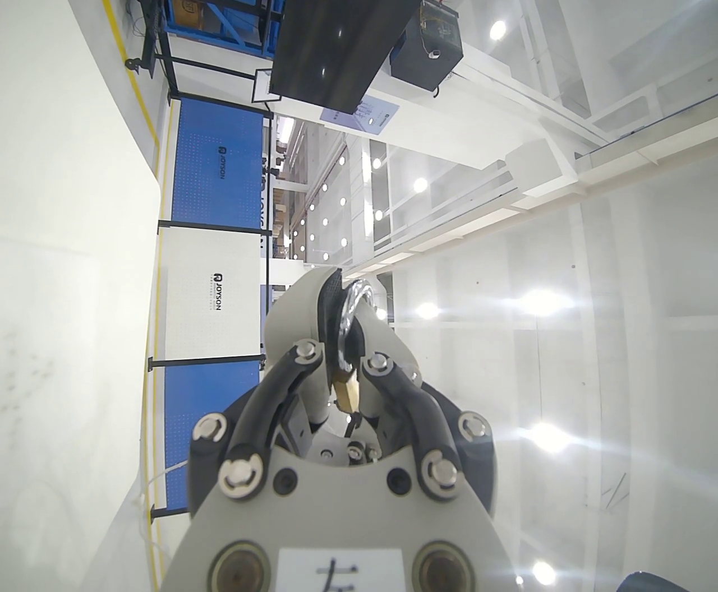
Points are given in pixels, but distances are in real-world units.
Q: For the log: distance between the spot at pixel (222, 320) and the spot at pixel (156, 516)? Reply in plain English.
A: approx 2.20 m
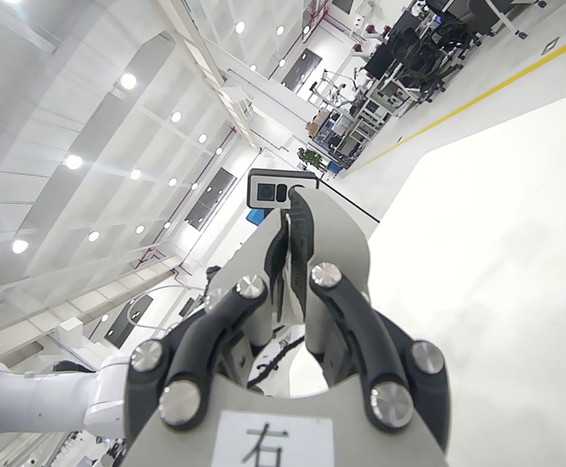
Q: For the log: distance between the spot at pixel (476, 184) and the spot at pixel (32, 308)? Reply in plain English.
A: approx 6.65 m
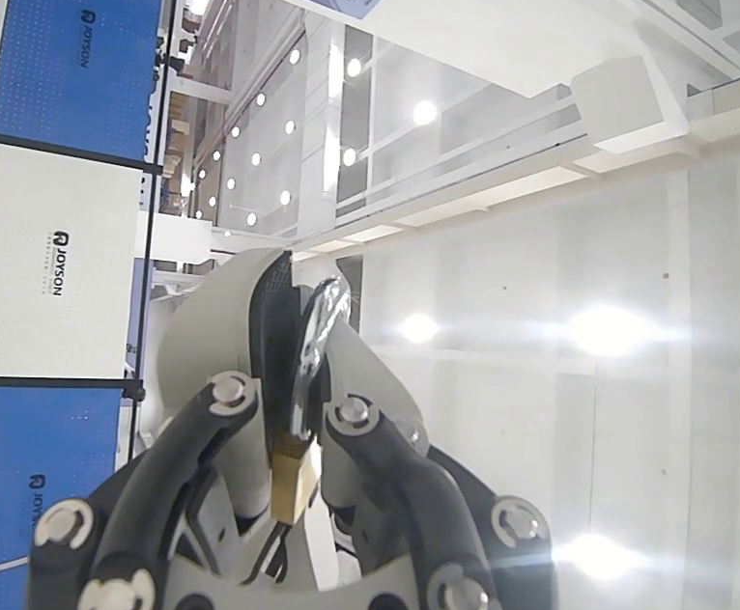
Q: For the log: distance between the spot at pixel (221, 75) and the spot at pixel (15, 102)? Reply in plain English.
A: approx 8.38 m
